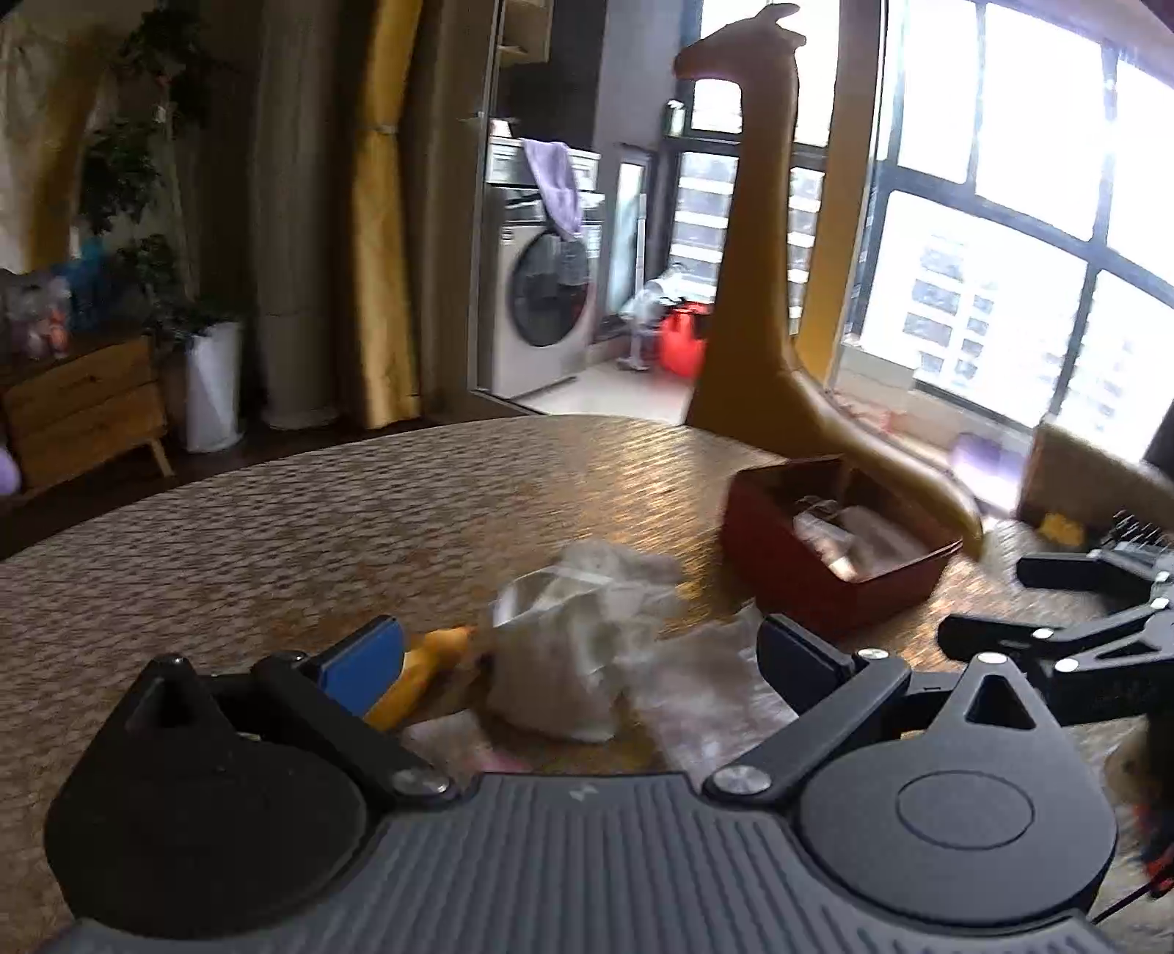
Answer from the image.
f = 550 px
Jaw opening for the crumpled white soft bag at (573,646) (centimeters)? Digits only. 9.9
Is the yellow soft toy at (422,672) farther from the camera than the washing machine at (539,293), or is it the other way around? washing machine
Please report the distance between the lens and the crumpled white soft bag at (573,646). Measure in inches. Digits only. 12.6
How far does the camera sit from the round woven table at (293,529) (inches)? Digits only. 18.4
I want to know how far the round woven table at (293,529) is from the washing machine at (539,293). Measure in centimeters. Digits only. 168.0
